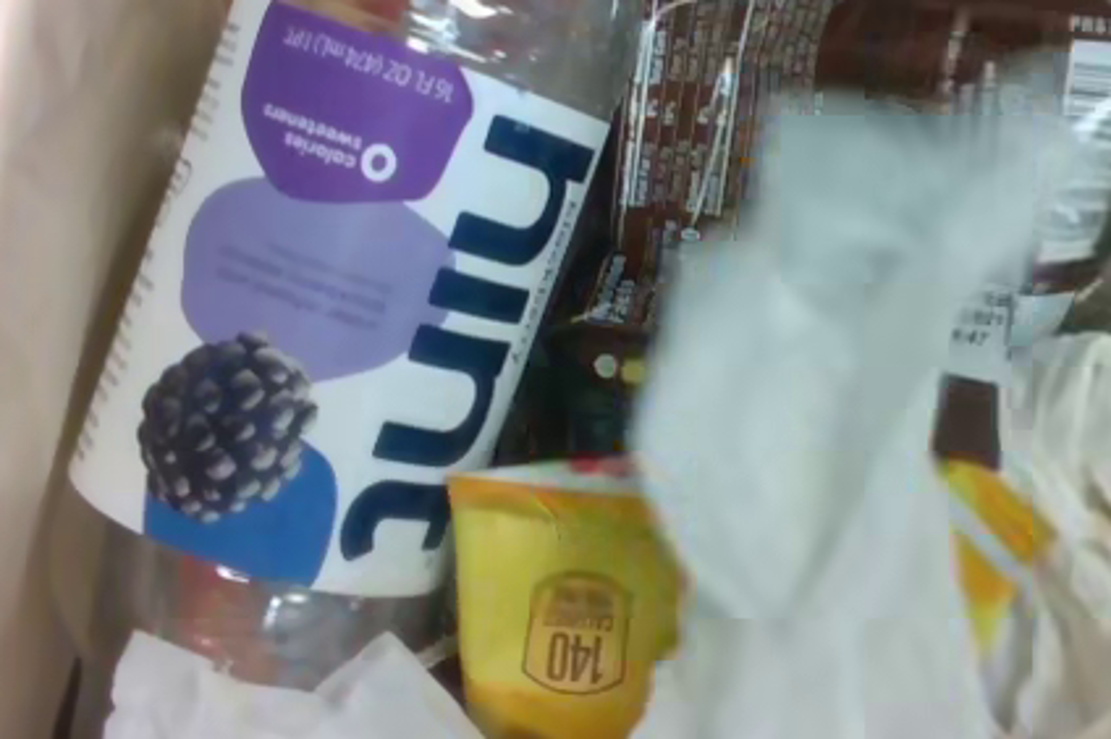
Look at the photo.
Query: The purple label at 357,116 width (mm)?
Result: The purple label at 357,116 has a width of 35 mm.
